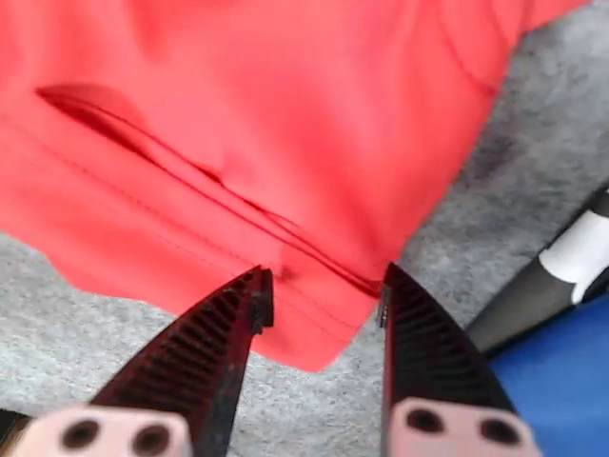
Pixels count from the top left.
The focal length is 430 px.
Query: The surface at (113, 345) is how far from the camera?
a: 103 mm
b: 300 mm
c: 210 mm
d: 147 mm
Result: c: 210 mm
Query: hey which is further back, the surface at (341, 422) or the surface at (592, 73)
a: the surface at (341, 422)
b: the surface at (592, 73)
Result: a: the surface at (341, 422)
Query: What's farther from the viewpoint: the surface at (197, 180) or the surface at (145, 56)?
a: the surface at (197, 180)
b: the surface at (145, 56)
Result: a: the surface at (197, 180)
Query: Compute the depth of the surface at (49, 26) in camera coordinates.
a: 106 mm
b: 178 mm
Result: a: 106 mm
